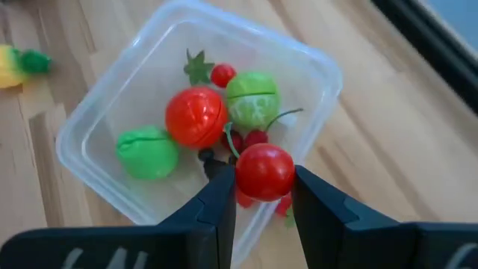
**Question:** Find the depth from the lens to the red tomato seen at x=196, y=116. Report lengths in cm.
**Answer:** Around 20.9cm.

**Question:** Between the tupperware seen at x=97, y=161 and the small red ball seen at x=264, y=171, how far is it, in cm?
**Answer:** Around 22.6cm.

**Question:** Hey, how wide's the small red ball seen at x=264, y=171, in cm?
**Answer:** Around 2.3cm.

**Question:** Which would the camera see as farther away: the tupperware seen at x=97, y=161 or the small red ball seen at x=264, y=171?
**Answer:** The tupperware.

